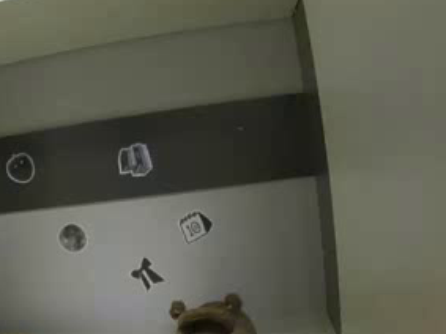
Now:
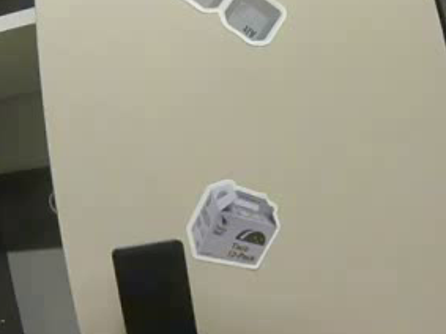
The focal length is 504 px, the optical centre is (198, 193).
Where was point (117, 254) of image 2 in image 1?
moved
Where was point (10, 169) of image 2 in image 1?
out of view
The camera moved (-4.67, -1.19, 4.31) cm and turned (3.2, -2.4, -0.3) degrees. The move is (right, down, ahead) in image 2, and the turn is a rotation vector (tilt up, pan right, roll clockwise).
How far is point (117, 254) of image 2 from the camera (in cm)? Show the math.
Same point in image 1: it moved, so can't triangulate
Estimated depth ≈ 31.6 cm
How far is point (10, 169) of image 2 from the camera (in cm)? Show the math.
Same point in image 1: out of view, so can't triangulate
Estimated depth ≈ 68.2 cm
